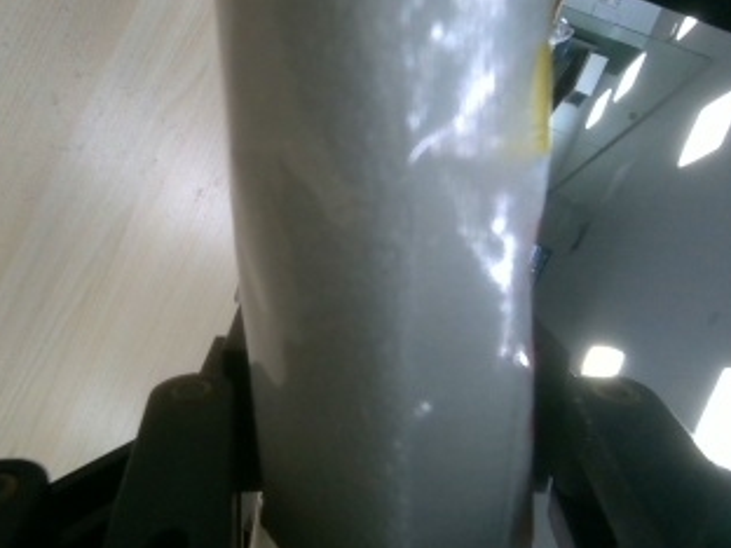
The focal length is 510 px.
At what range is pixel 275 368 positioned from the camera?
0.067 meters

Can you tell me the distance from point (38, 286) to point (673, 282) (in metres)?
3.544

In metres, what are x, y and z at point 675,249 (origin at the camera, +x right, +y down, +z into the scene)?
(1.865, -0.148, 3.221)

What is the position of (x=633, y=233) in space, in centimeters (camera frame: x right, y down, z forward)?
(172.7, -26.5, 343.7)

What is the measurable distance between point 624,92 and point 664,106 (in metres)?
0.262

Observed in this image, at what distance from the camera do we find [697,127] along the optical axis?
3.240 meters

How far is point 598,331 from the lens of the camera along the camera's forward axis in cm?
343.1

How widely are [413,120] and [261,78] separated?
0.060ft

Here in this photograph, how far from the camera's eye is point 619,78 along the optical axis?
3.487 m

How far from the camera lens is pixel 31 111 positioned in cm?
17.8

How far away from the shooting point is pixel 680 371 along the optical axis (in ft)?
9.817

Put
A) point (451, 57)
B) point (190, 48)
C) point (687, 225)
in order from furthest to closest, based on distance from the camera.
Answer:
point (687, 225), point (190, 48), point (451, 57)

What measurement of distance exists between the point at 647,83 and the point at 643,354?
172.9 cm

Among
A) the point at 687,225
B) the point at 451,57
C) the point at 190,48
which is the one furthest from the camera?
the point at 687,225

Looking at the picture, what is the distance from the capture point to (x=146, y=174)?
0.270 meters

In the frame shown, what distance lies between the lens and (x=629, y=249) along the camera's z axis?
3.423 meters

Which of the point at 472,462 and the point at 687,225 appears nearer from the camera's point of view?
the point at 472,462

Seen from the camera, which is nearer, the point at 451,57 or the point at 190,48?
the point at 451,57

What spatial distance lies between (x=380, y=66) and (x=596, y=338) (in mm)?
3723

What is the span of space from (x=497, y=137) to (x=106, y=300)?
0.282 meters

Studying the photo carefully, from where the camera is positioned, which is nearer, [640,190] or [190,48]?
[190,48]

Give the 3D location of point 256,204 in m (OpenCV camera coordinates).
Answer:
(-0.014, -0.009, 0.063)

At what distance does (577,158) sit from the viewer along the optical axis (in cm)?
365.3
